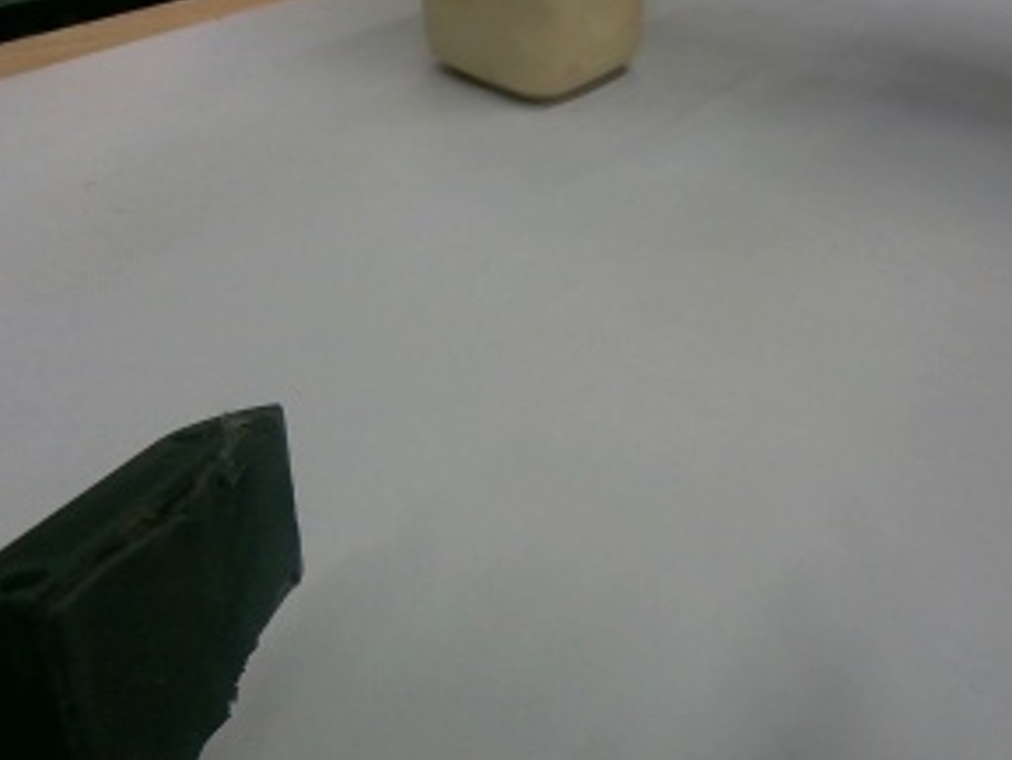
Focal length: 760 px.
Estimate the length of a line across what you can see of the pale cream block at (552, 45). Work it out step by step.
Real size ~ 9.4 cm
Edges: (432, 45), (635, 45)
Size in the image = 635 - 432 = 203 px
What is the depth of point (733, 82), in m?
0.37
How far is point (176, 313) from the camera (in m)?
0.23
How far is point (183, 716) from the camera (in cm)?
6.7
